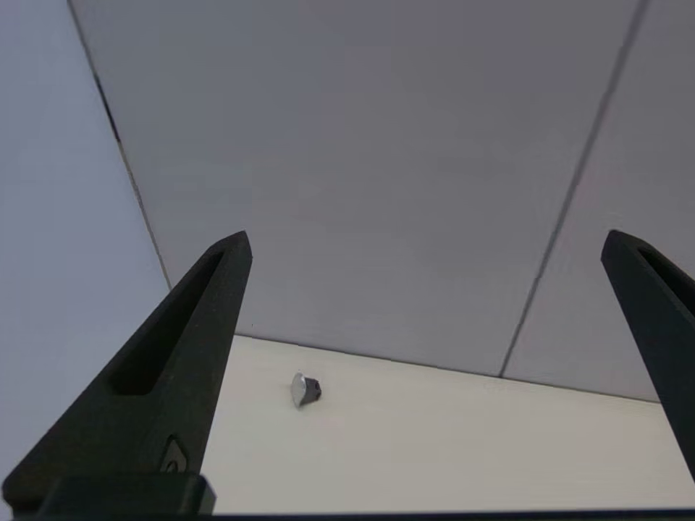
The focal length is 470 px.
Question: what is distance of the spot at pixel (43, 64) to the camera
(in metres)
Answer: 0.373 metres

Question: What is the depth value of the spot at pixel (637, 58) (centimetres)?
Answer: 30.2 centimetres

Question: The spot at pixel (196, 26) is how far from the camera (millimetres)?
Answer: 367 millimetres

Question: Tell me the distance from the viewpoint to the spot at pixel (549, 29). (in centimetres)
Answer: 30.6 centimetres

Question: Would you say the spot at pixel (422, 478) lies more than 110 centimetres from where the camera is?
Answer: no

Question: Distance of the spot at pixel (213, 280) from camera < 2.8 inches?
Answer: no

